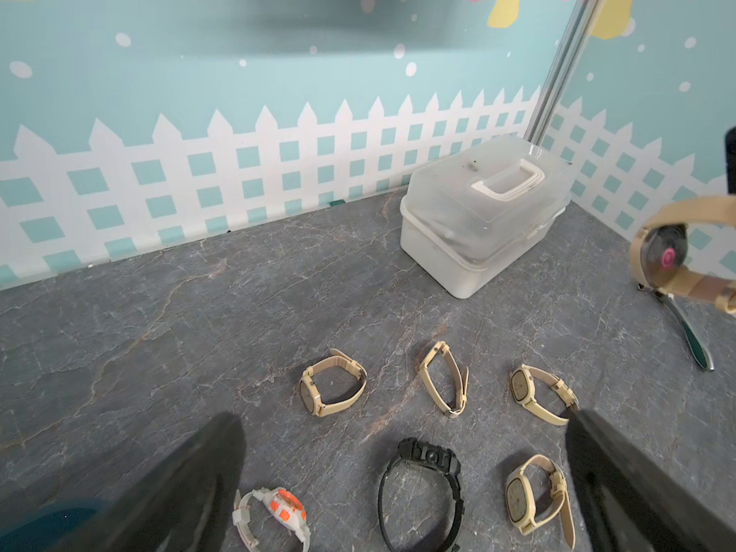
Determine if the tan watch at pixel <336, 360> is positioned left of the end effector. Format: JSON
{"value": true}
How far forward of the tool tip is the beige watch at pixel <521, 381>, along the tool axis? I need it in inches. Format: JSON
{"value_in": 8.3}
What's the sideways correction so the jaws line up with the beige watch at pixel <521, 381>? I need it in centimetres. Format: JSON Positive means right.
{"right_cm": 13.7}
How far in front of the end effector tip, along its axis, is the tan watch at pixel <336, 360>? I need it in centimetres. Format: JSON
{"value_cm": 21.4}
